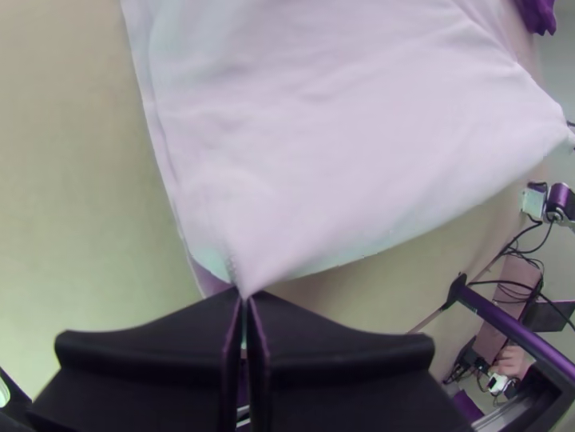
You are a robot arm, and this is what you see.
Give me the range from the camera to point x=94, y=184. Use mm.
Around 147 millimetres.
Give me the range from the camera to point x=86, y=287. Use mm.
Around 162 millimetres.
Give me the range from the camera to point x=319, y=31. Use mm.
Around 172 millimetres.
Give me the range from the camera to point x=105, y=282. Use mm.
Around 167 millimetres.
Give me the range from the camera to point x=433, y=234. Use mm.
Around 303 millimetres.
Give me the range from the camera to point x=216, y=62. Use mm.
Around 155 millimetres.
